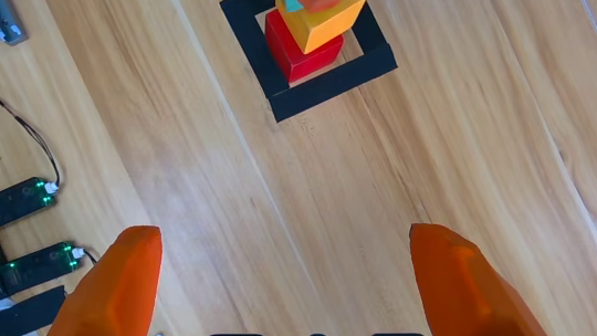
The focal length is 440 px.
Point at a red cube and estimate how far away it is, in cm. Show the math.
Location: (295, 63)
Edges: (266, 40), (328, 64)
Size in the image = √((328 − 266)² + (64 − 40)²) = 66 px
True size ≈ 4.9 cm
Depth = focal length × true size / size in the image = 440 × 4.9 / 66 = 32.7 cm
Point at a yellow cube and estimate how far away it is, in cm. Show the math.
Location: (312, 30)
Edges: (287, 25), (357, 15)
Size in the image = √((357 − 287)² + (25 − 15)²) = 71 px
True size ≈ 4.4 cm
Depth = focal length × true size / size in the image = 440 × 4.4 / 71 = 27.3 cm
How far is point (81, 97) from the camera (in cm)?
32.8
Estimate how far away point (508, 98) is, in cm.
33.4
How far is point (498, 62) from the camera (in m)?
0.333
